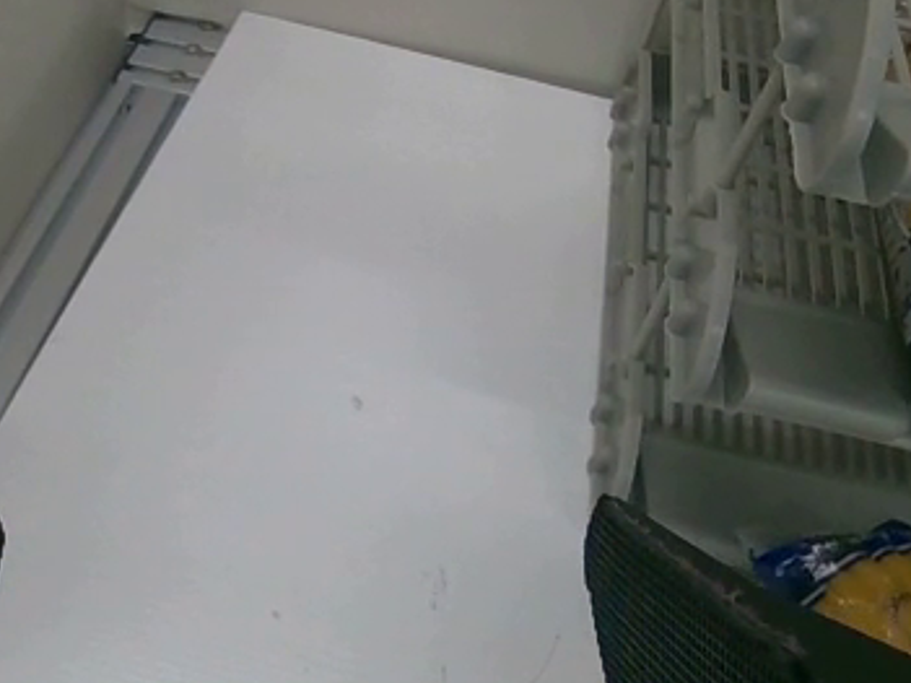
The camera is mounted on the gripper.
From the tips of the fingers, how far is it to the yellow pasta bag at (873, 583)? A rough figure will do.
13 in
